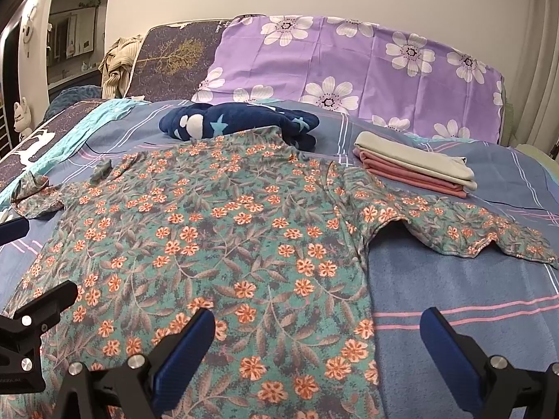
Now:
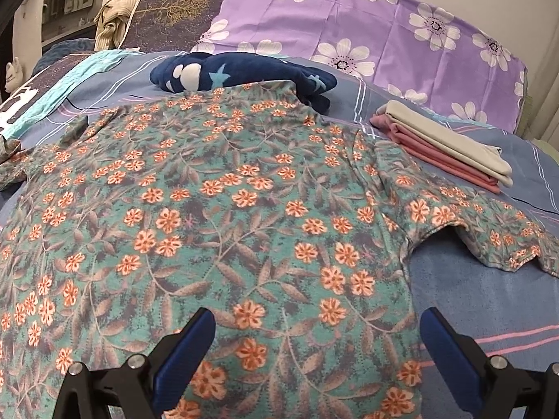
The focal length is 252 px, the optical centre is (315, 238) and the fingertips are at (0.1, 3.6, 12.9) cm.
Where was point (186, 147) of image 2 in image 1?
[198, 184]
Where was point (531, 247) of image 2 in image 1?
[487, 235]
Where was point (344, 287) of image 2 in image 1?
[313, 271]
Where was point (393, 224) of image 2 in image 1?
[353, 227]
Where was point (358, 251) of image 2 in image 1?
[325, 248]
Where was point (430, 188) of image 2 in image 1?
[385, 198]
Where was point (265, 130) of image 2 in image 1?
[257, 168]
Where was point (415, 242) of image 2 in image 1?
[368, 237]
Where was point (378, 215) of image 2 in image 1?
[341, 222]
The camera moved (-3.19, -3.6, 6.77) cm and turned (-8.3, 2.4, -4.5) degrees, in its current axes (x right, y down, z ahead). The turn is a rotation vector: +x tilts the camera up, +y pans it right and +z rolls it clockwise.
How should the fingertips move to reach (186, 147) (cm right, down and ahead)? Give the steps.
Same point in image 1: (198, 184)
Lens distortion: too large to triangulate
Estimated depth ~ 22.0 cm
Right of the camera ~ -13.1 cm
Down from the camera ~ -9.2 cm
Offset = (right, down, depth) - fingertips = (-13.1, -9.2, 22.0) - (0.1, 3.6, 12.9) = (-13.2, -12.8, 9.1) cm
If I closed now, would that point be between the fingertips? no
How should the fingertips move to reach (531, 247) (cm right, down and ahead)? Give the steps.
Same point in image 1: (487, 235)
Lens distortion: too large to triangulate
Estimated depth ~ 20.3 cm
Right of the camera ~ 24.1 cm
Down from the camera ~ 1.1 cm
Offset = (right, down, depth) - fingertips = (24.1, 1.1, 20.3) - (0.1, 3.6, 12.9) = (24.0, -2.5, 7.4) cm
If I closed now, would that point be between the fingertips? no
